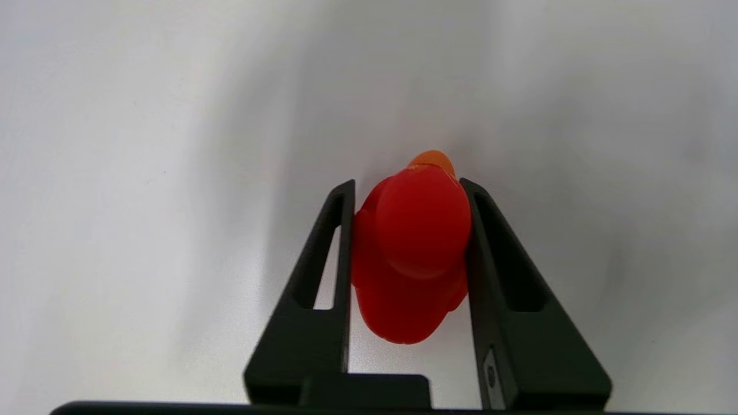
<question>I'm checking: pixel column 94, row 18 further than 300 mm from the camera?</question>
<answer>No.</answer>
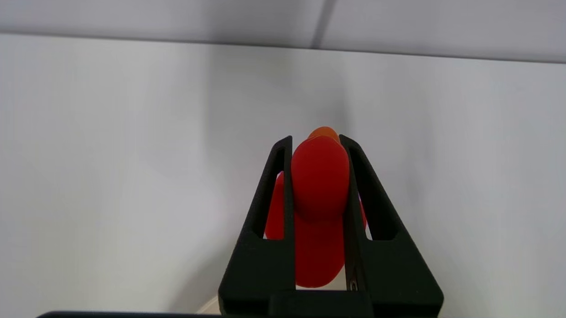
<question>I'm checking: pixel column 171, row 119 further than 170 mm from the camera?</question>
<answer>Yes.</answer>
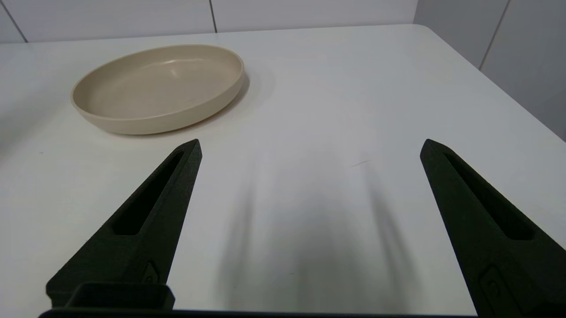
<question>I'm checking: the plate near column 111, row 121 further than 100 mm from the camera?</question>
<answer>Yes.</answer>
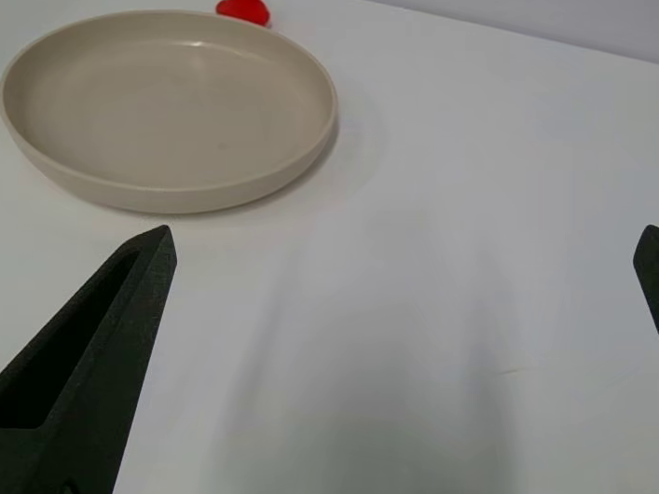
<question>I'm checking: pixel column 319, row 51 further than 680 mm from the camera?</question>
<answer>No.</answer>
